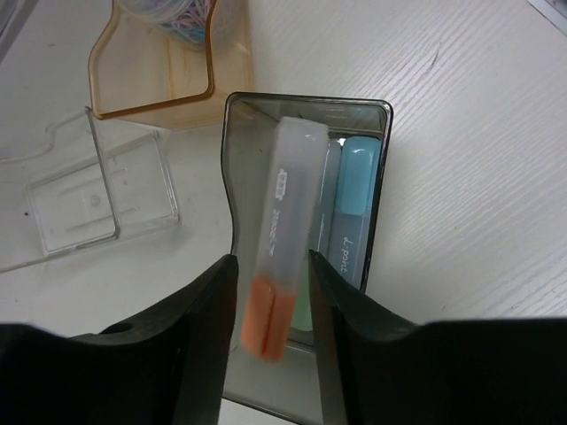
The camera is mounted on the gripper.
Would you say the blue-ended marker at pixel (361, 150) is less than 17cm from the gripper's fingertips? Yep.
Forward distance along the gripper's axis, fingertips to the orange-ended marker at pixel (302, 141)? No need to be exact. 5cm.
